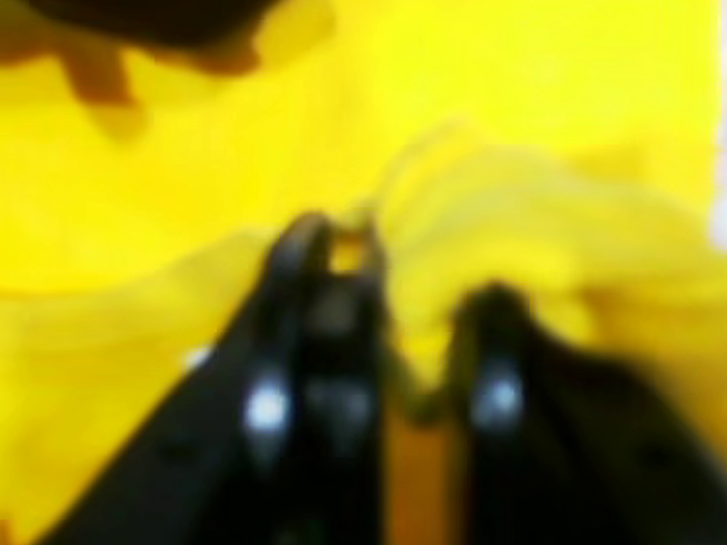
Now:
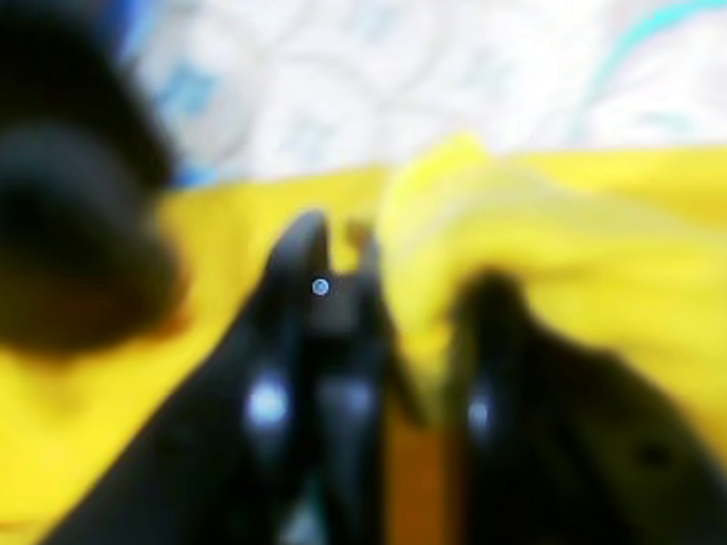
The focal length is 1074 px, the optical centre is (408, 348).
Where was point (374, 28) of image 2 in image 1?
out of view
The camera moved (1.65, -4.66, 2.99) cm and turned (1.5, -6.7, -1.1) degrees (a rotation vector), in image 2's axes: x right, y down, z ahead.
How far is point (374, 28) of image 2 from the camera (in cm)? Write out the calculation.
Match in image 1: out of view, so can't triangulate
Depth by eye ≈ 22.8 cm
